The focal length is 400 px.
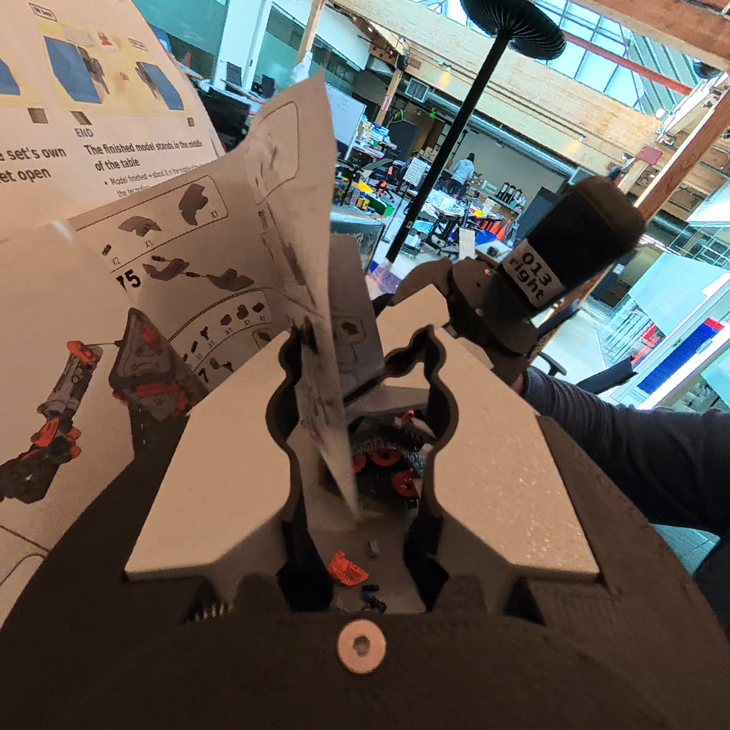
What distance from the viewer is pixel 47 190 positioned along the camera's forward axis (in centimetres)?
15.3

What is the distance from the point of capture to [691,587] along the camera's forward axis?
0.059 meters

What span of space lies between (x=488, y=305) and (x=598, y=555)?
204mm

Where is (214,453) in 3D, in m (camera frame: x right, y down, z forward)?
(-0.032, 0.018, 0.082)

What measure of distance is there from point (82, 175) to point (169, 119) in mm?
105

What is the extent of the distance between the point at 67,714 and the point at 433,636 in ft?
0.139

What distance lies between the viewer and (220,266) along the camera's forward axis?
0.171 meters

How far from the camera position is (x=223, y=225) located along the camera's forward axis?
17.0 centimetres

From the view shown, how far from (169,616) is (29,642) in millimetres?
18

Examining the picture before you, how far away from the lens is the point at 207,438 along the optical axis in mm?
85

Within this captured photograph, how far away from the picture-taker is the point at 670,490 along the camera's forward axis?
0.411m

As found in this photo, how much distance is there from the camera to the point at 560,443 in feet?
0.277

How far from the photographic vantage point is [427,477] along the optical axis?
0.253ft

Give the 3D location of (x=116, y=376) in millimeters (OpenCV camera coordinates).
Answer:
(-86, 4, 136)

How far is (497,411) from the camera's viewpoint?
0.306 ft

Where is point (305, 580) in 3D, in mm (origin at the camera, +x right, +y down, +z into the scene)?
(-54, 193, 350)

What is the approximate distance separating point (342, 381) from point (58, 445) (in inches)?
3.86

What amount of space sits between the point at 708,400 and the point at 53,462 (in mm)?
4914
